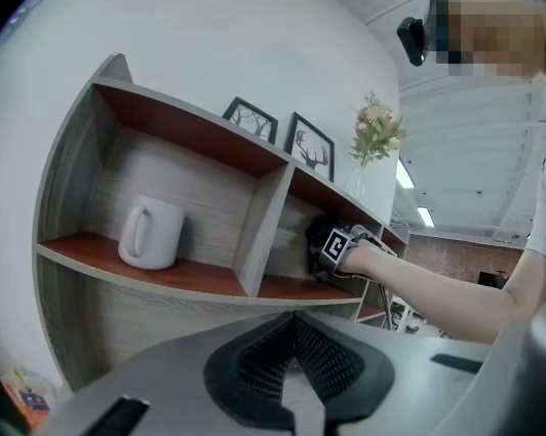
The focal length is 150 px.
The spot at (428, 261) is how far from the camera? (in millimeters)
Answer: 2969 mm.
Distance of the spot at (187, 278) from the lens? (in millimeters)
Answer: 204 mm.
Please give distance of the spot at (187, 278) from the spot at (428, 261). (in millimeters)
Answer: 5360 mm.
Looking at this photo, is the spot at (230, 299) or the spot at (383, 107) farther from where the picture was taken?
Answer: The spot at (383, 107).
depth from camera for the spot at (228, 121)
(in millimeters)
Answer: 182 mm.
